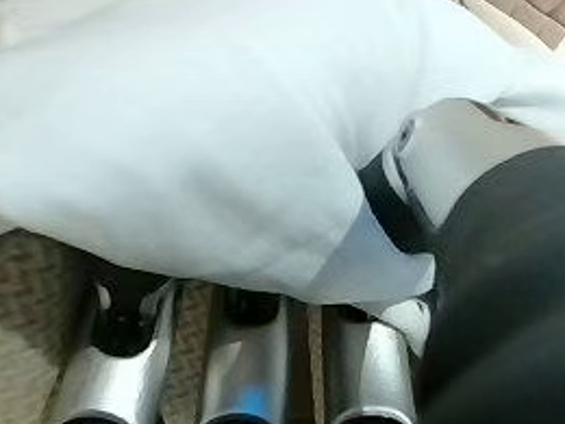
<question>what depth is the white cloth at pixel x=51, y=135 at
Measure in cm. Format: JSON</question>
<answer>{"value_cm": 8.6}</answer>
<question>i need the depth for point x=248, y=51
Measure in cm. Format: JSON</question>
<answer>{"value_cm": 9.5}</answer>
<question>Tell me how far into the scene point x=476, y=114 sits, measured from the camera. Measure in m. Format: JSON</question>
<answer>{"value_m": 0.094}</answer>
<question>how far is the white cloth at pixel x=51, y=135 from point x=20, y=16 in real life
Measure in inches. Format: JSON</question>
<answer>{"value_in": 21.3}</answer>
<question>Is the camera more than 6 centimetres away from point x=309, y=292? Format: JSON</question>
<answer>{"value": true}</answer>
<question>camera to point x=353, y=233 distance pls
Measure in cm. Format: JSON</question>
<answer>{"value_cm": 10.0}</answer>
